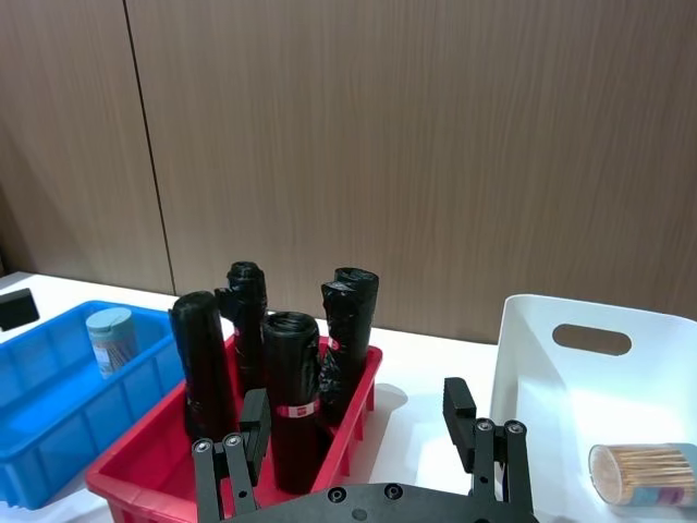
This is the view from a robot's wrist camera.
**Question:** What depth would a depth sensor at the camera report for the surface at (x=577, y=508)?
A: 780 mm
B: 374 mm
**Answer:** B

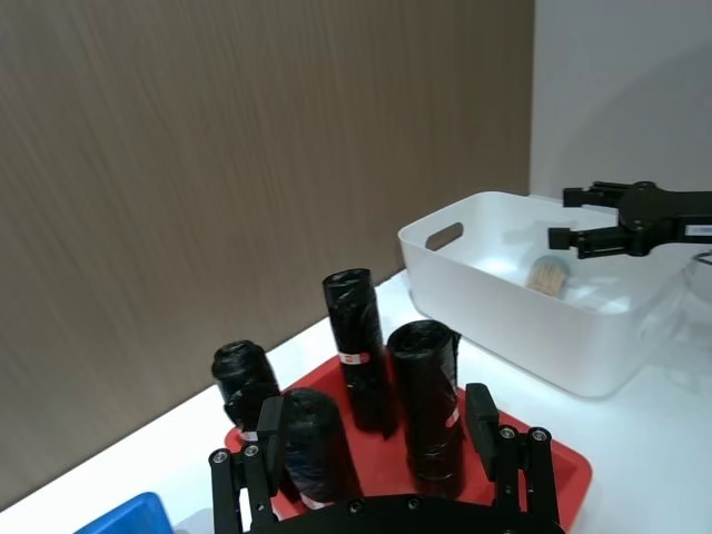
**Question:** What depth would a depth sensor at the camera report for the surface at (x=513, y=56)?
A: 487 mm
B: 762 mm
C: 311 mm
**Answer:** B

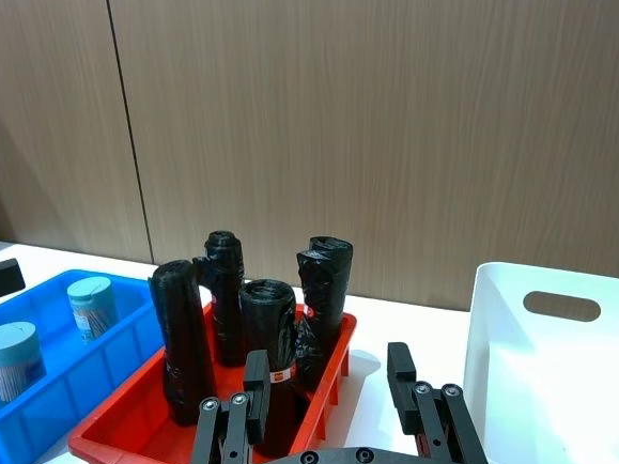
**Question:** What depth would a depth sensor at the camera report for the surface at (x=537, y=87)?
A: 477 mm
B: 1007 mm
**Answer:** A

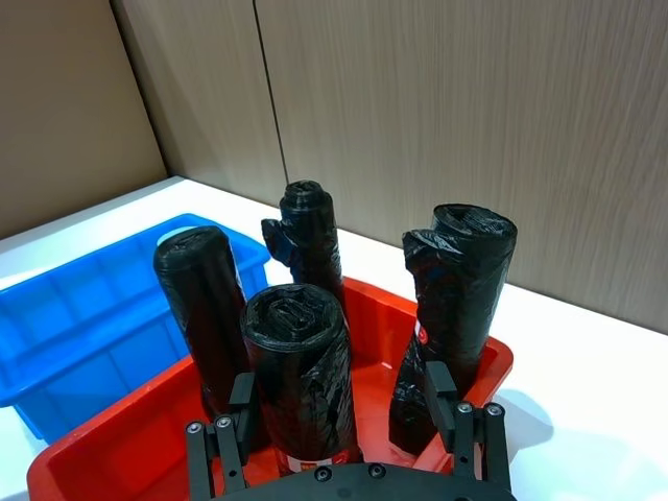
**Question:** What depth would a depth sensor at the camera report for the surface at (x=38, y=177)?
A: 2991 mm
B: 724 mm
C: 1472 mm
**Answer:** B

